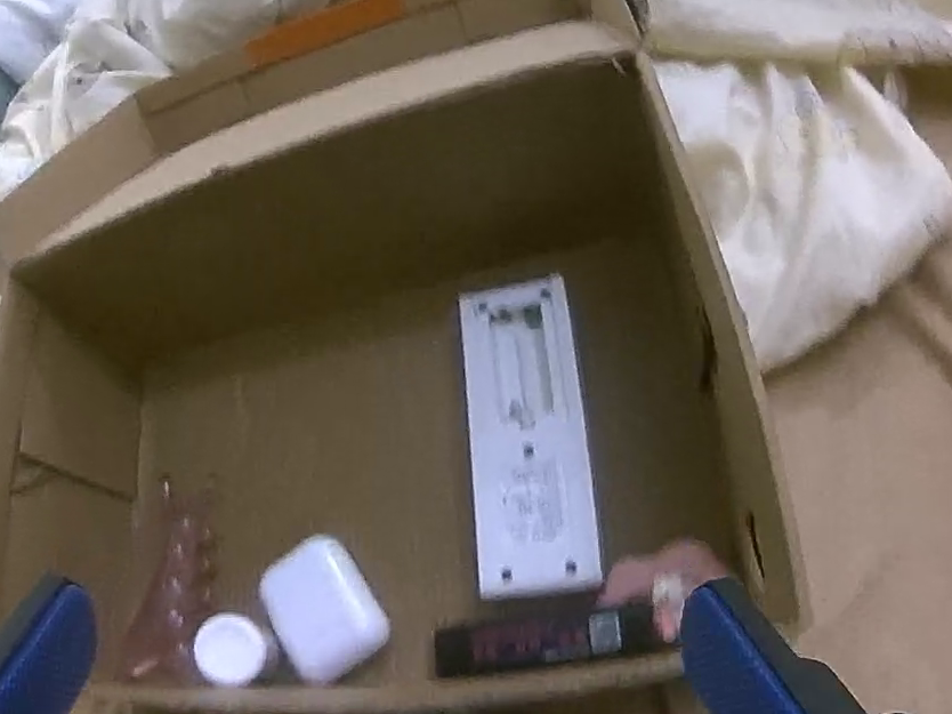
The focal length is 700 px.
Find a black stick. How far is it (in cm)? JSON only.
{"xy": [543, 636], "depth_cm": 22.3}
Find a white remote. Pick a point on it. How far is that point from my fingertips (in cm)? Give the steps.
Where the fingertips would meet: pixel (400, 579), depth ≈ 12.9 cm
White remote: pixel (529, 440), depth ≈ 25.0 cm
Ahead = object depth - fingertip depth = 25.0 - 12.9 = 12.1 cm
Right of the fingertips ≈ 4.8 cm
Down from the fingertips ≈ -1.7 cm
Straight-line distance = √(ahead² + right² + down²) = √(12.1² + 4.8² + (-1.7)²) = 13.1 cm
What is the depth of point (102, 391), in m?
0.33
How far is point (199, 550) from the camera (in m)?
0.31
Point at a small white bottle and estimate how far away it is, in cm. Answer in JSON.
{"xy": [230, 651], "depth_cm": 23.7}
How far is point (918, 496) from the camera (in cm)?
19.5
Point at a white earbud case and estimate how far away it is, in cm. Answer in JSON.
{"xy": [323, 606], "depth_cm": 25.8}
